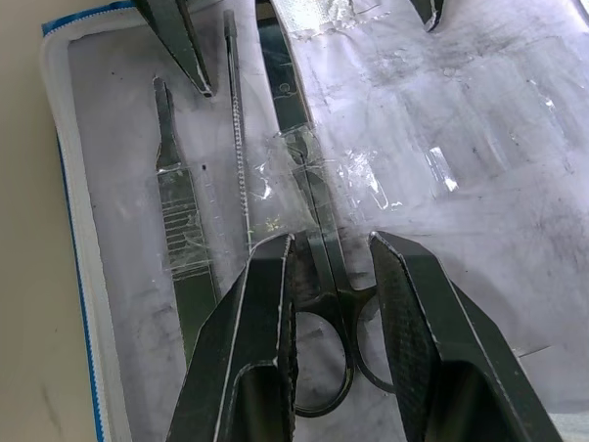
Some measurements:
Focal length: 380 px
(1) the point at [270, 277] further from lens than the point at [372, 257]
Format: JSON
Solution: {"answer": false}
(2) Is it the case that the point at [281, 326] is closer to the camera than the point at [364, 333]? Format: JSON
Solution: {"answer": true}
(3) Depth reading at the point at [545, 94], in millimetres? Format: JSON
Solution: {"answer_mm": 123}
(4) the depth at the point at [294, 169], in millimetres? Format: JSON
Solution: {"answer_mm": 115}
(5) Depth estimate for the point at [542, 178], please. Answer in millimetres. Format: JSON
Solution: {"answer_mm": 114}
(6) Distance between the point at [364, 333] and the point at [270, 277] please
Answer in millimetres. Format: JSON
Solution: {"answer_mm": 39}
